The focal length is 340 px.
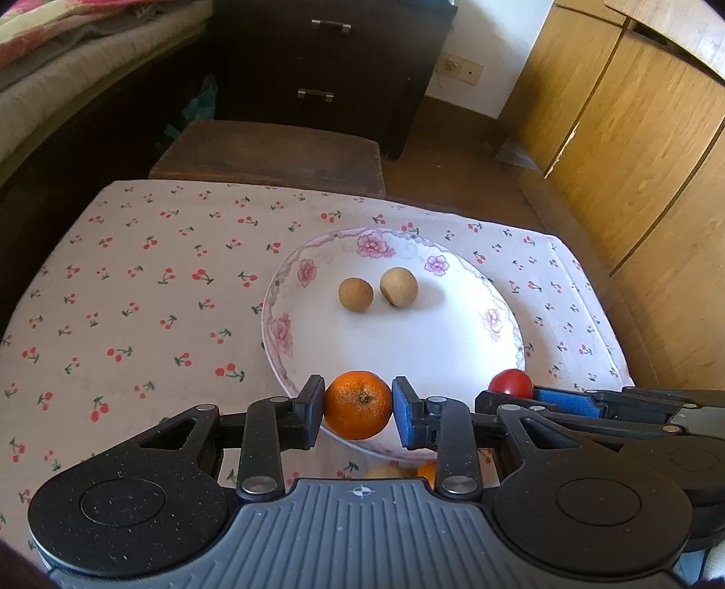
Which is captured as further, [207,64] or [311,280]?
[207,64]

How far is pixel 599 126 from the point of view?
0.666 m

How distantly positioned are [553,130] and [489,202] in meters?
0.353

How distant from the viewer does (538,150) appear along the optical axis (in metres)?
0.950

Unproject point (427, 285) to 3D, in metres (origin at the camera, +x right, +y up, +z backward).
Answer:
(0.055, 0.018, -0.282)

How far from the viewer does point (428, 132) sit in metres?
1.148

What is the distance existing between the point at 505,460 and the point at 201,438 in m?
0.082

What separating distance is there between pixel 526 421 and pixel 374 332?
0.542ft

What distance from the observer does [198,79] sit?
577 millimetres

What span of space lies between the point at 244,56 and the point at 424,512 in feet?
3.008

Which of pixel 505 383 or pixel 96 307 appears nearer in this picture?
pixel 505 383

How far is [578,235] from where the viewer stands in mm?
796

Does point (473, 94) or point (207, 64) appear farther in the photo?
point (473, 94)

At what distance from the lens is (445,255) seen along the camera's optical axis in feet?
0.923

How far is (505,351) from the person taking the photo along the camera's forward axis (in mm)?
237

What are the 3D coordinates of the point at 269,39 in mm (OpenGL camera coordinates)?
(-220, 639, -602)

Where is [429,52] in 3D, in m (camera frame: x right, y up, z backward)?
(0.168, 0.632, -0.660)

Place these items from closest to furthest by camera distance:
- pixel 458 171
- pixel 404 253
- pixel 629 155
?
pixel 404 253 → pixel 629 155 → pixel 458 171

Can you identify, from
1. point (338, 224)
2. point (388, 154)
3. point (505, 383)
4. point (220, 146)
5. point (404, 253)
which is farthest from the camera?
point (388, 154)

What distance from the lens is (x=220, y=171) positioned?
1.095 feet

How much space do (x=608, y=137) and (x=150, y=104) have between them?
3.430 feet

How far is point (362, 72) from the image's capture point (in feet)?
2.310

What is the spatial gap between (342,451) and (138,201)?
1.002 ft
